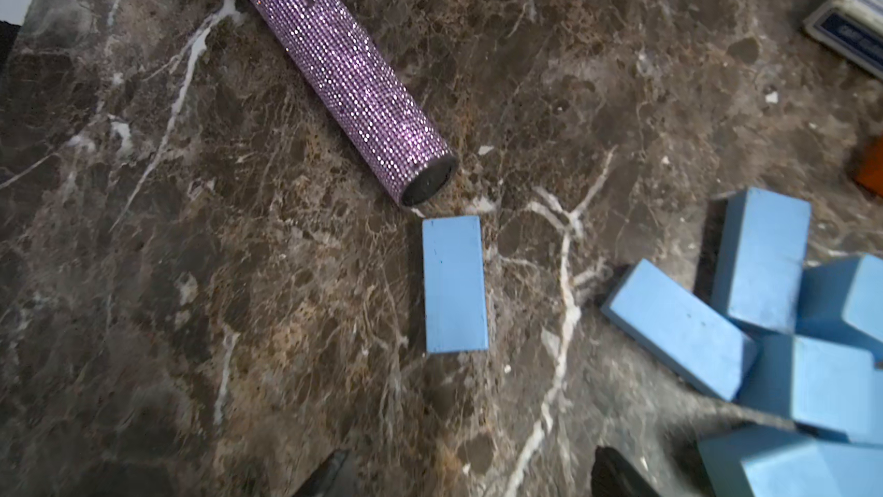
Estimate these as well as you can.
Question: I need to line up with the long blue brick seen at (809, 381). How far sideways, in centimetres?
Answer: 13.1 centimetres to the right, more or less.

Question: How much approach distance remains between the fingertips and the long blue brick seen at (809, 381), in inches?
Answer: 1.5 inches or so.

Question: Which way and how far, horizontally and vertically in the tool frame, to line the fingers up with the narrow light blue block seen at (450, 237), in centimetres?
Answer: It's 0.8 centimetres to the left and 2.3 centimetres up.

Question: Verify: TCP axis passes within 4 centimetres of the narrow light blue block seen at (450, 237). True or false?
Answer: true

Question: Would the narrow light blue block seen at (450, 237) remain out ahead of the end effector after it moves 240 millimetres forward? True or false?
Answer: false

